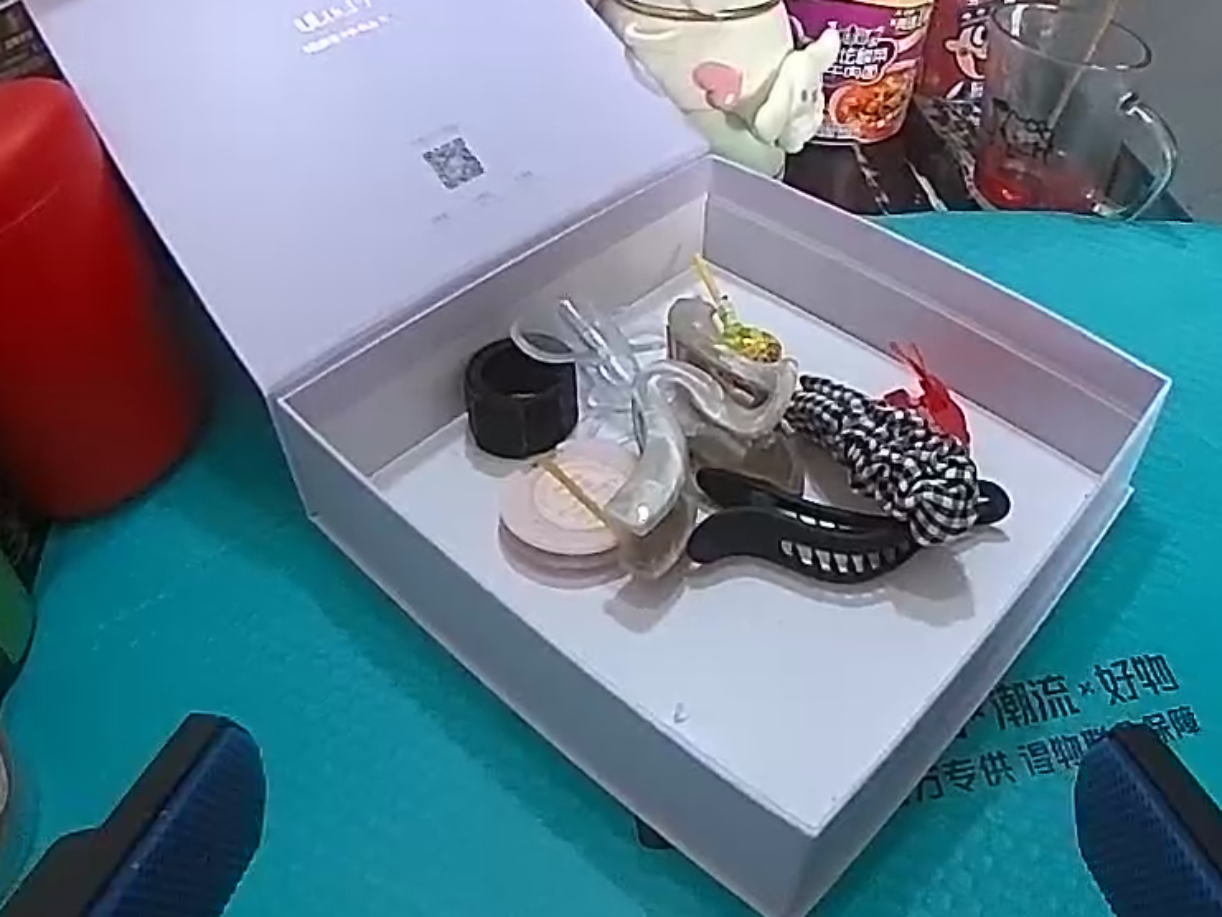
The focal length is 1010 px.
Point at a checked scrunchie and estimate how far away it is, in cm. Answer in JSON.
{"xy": [897, 449], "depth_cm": 32.0}
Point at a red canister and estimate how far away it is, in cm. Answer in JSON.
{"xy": [23, 292], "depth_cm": 28.9}
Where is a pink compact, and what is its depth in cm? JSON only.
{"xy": [559, 518], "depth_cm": 33.6}
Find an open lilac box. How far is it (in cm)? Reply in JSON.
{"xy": [799, 721], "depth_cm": 29.5}
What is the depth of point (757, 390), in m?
0.35
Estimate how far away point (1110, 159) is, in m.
0.47
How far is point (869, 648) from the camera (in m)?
0.31
